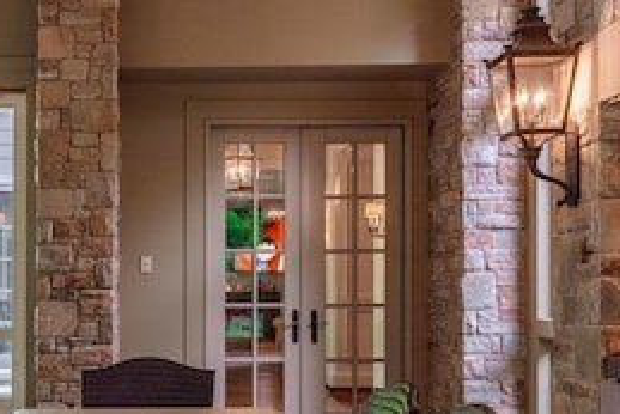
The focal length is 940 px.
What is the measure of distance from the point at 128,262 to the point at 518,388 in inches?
100

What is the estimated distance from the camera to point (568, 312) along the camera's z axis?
4163 mm

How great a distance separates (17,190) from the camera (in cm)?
576

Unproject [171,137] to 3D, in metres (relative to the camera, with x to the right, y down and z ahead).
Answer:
(-0.93, -0.46, 6.26)

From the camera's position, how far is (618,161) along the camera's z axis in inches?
154

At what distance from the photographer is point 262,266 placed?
6403 millimetres

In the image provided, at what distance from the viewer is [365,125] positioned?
21.4 ft

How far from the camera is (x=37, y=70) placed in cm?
548

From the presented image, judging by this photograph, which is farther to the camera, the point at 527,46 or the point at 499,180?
the point at 499,180

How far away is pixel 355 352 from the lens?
644cm

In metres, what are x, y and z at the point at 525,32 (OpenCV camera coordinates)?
(0.88, -0.72, 4.21)

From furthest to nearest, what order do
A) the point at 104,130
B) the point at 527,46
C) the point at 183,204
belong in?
the point at 183,204 → the point at 104,130 → the point at 527,46

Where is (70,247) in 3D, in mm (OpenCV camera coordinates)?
(-1349, 226, 5202)

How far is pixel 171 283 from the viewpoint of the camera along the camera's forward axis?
6205mm

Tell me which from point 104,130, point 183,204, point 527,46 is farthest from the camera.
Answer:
point 183,204

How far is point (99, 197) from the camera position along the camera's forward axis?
17.3 ft

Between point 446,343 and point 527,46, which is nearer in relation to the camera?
point 527,46

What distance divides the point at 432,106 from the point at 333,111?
63 cm

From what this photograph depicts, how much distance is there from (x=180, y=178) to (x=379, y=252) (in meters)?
1.43

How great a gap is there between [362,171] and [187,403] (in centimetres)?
312

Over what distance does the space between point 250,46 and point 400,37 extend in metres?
0.91

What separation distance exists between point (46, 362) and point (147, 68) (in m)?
1.89

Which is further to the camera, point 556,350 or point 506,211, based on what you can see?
point 506,211
